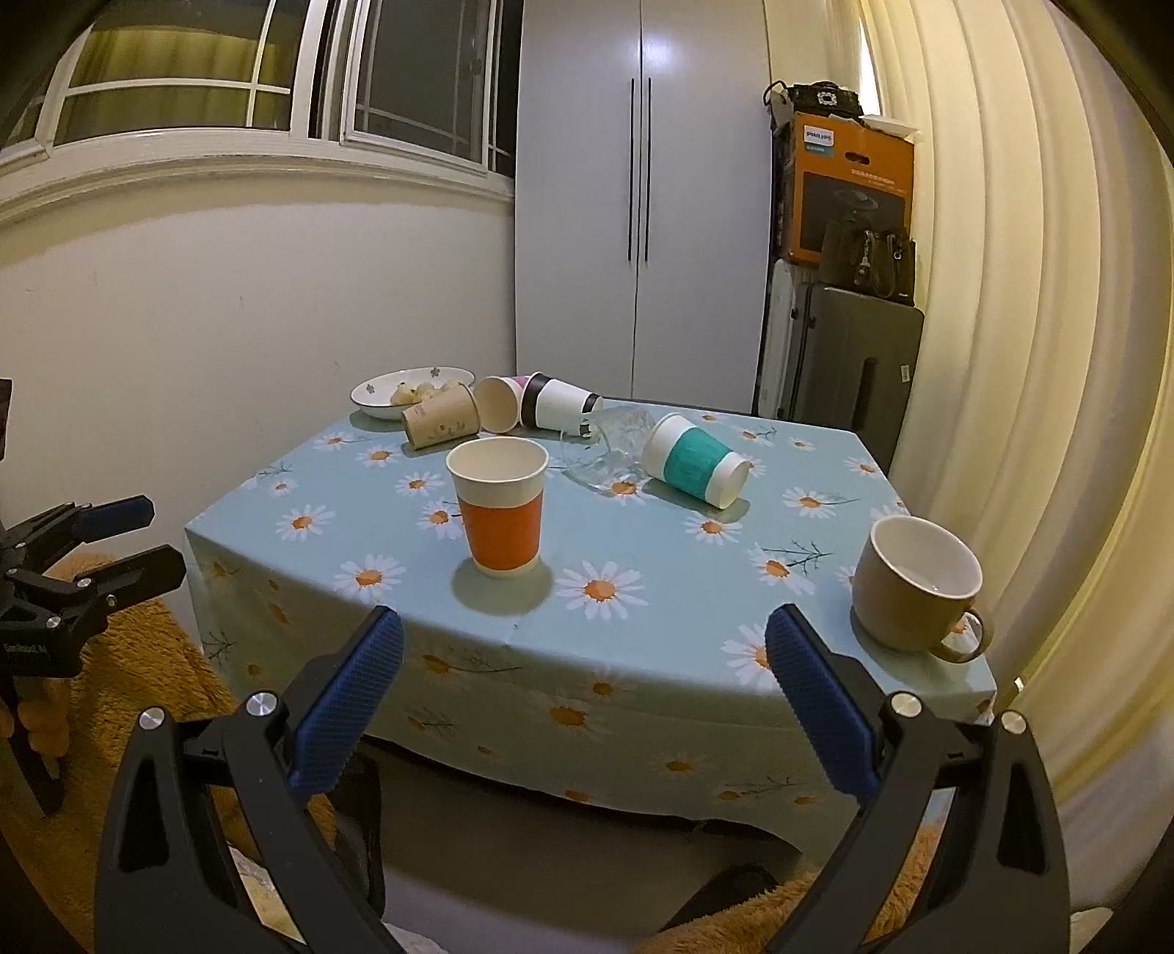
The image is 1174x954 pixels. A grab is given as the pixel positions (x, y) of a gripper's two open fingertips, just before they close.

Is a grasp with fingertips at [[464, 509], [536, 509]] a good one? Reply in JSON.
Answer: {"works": false, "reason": "too_narrow"}

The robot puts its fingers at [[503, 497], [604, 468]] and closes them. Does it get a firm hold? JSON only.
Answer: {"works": false, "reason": "misses"}

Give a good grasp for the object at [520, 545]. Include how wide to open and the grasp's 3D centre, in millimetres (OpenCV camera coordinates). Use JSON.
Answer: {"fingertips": [[442, 519], [561, 506]], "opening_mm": 84, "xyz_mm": [-56, 18, 308]}

